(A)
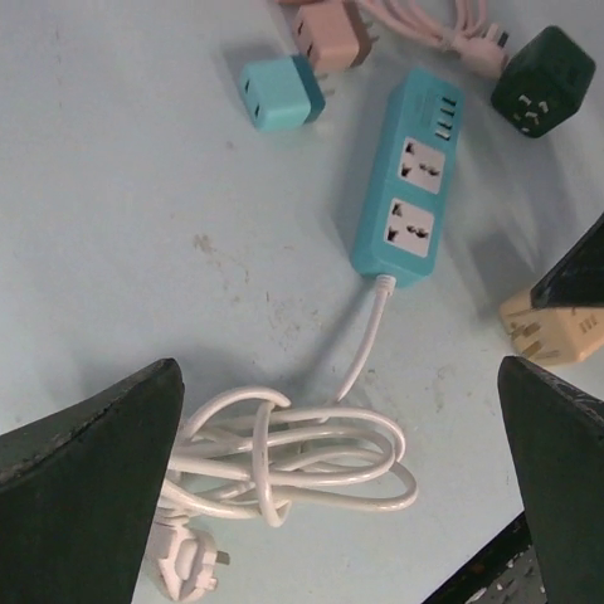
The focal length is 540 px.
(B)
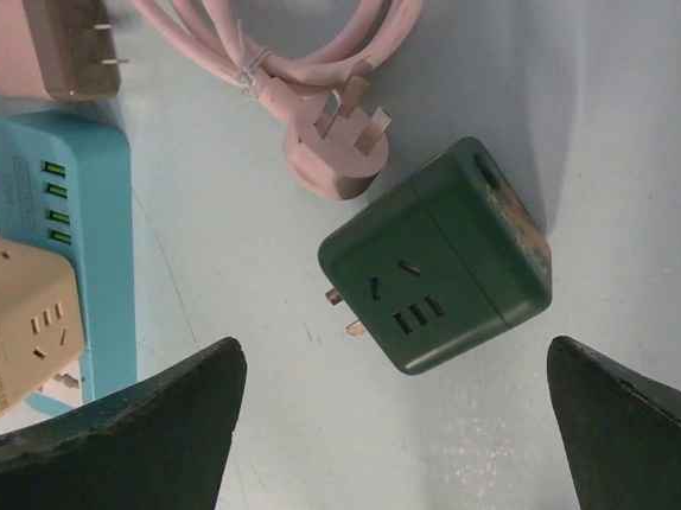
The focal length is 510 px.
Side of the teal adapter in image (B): left.
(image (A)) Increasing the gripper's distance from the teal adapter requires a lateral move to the left.
